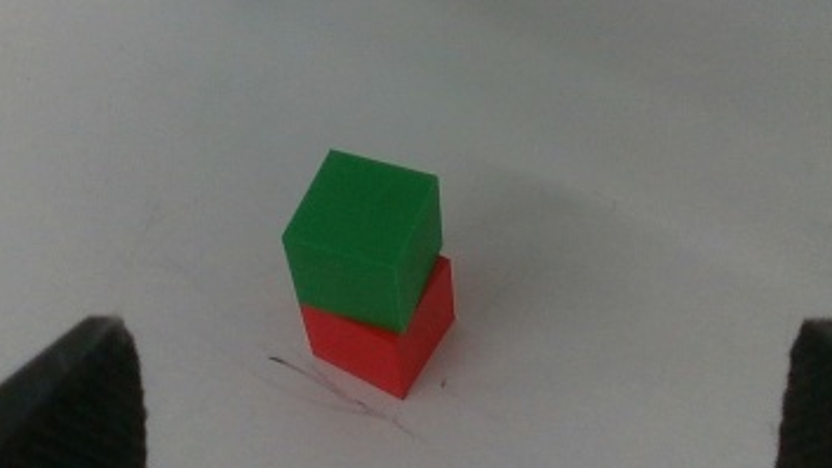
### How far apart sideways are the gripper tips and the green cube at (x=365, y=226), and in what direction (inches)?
0.9 to the left

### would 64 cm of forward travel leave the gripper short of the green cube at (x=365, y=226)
No.

